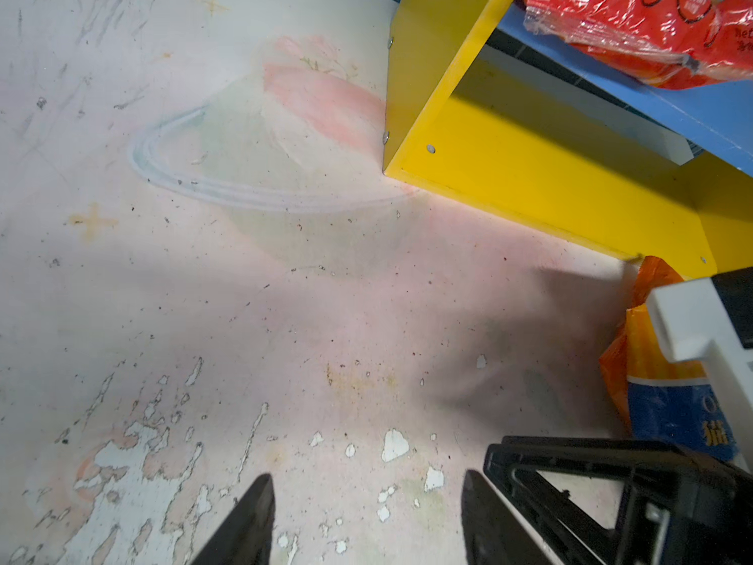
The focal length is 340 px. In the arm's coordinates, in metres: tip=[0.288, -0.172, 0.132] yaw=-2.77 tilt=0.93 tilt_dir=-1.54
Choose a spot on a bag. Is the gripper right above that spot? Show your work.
Bag: at (682, 25)
Where the gripper would land: (276, 463)
Error right in the picture ≈ 0.156 m
Error up in the picture ≈ 0.196 m
Picture right, in the arm's axes = (cos(yaw), sin(yaw)) = (cos(-2.77), sin(-2.77)) = (-0.932, -0.363)
Picture up, in the arm's axes = (-sin(yaw), cos(yaw)) = (0.363, -0.932)
Move = error right · picture right + error up · picture up = 0.156 · (-0.932, -0.363) + 0.196 · (0.363, -0.932) = (-0.074, -0.239) m
New position = tip + move = (0.288, -0.172) + (-0.074, -0.239) = (0.214, -0.411) m
Length of the move = √((-0.074)² + (-0.239)²) = 0.250 m
Lined up (within 0.02 m)? 0.250 ≥ 0.02, so no
